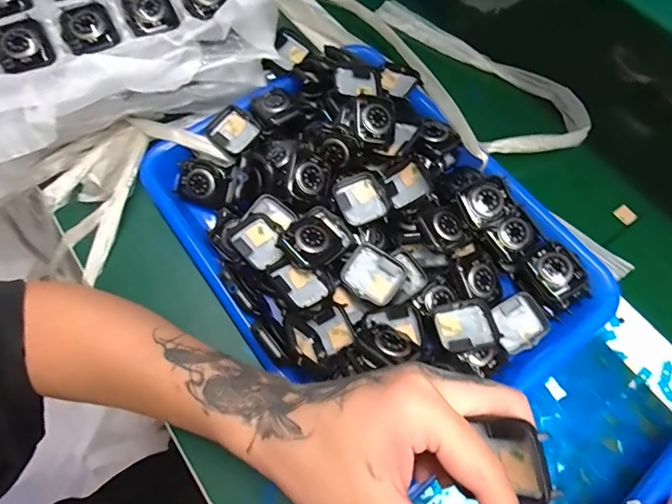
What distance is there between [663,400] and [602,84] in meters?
0.832

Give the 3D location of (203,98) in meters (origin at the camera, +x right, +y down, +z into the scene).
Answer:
(-0.119, -0.137, 0.378)

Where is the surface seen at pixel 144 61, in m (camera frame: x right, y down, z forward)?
(-0.150, -0.149, 0.332)

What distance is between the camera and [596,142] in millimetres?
988

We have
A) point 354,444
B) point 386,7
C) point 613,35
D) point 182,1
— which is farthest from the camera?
point 613,35

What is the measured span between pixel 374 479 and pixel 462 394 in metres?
0.054

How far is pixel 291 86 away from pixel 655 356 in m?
0.376

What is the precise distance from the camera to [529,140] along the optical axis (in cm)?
37.8

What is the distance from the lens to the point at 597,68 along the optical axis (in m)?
0.901

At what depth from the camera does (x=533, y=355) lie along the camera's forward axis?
31.0cm

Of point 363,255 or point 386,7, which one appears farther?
point 386,7

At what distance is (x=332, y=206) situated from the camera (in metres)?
0.345

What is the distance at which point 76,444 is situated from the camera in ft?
2.472

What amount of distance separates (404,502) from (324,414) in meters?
0.048

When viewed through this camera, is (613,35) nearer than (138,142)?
No

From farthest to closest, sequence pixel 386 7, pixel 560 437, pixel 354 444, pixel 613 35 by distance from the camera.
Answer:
1. pixel 613 35
2. pixel 386 7
3. pixel 560 437
4. pixel 354 444

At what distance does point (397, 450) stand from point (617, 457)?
8.88 inches

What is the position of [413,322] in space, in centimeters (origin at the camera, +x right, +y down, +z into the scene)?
(5.7, 5.2, 31.1)

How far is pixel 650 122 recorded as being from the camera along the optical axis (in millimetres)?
910

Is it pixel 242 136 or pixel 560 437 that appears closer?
pixel 560 437

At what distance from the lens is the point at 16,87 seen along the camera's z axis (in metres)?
0.311

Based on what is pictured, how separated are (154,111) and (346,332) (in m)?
0.258

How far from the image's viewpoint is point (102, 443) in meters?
0.792
